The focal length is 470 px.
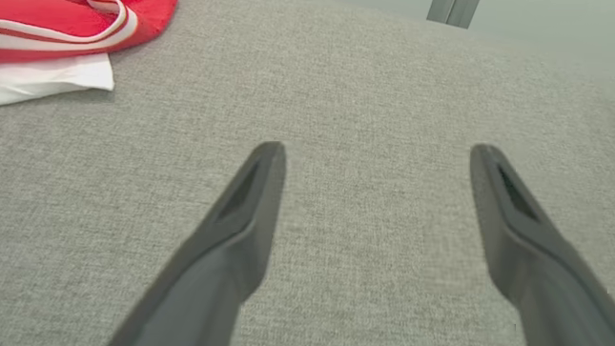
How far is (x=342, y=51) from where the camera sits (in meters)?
0.34

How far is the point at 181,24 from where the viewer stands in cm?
33.2

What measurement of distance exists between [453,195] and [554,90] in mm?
183

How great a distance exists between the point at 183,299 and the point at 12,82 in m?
0.23

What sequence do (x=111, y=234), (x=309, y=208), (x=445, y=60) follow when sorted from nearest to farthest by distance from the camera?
(x=111, y=234) < (x=309, y=208) < (x=445, y=60)

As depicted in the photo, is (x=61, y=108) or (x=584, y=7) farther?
(x=584, y=7)

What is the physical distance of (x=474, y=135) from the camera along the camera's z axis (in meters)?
0.28

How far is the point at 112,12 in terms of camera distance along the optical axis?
0.29 metres

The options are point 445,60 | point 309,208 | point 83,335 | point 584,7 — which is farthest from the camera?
point 584,7

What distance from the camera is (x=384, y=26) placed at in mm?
399

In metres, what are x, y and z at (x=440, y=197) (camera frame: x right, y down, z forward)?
(0.071, 0.013, 0.242)

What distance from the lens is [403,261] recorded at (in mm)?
213

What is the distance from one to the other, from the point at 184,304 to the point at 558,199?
242mm

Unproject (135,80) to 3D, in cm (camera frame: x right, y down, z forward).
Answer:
(-9.8, -5.4, 27.6)

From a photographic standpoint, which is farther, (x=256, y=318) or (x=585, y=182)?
(x=585, y=182)

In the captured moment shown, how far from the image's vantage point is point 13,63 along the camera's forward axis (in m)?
0.26

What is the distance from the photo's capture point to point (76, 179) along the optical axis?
8.70 inches

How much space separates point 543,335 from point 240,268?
50 mm

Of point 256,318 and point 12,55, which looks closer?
point 256,318

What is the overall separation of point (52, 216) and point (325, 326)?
0.12 metres

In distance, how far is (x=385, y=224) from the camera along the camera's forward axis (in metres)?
0.23

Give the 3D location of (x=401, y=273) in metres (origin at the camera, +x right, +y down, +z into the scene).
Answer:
(0.043, 0.045, 0.209)

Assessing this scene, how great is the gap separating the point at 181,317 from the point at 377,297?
0.14m
